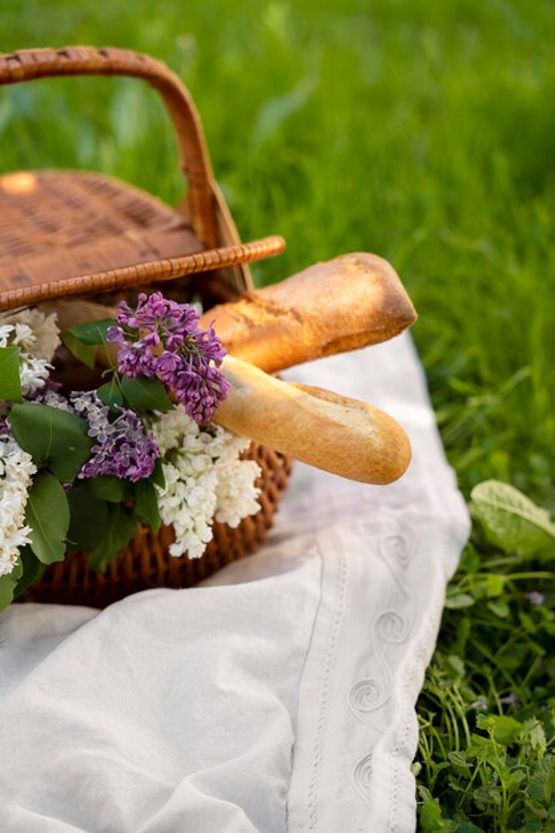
Operator: Not the length, the width: how wide is the crusty bread loaf at (314, 314)?
Robot: 2.8 inches
Operator: What width must the gripper clear to close on the white lilac flower at (201, 479)?
Robot: 3.1 inches
